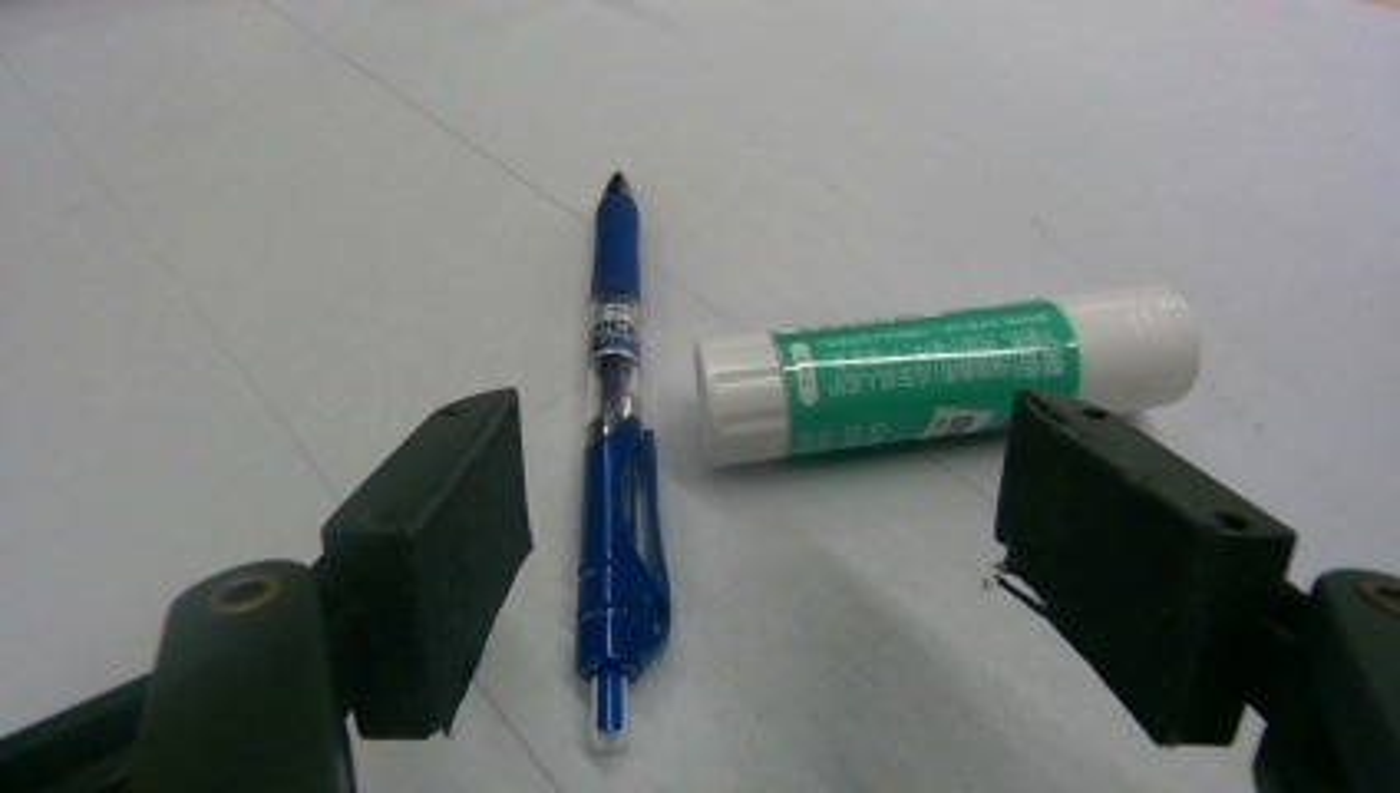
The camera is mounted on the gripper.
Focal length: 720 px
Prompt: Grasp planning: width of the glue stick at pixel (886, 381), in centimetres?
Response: 2 cm

